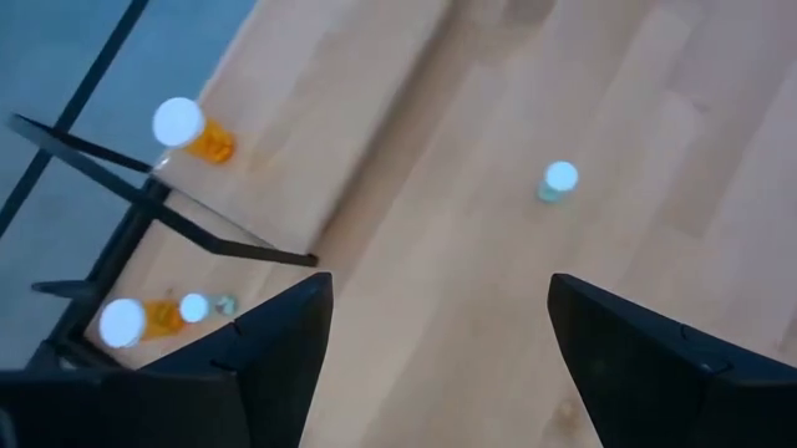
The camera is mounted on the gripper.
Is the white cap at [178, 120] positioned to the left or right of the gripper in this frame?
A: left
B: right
A
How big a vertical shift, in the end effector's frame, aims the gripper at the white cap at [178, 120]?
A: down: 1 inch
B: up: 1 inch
B
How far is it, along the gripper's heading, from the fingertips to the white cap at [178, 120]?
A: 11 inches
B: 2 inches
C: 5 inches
A
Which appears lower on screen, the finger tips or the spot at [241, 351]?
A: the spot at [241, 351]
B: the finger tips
A
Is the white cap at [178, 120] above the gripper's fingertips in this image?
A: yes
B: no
A
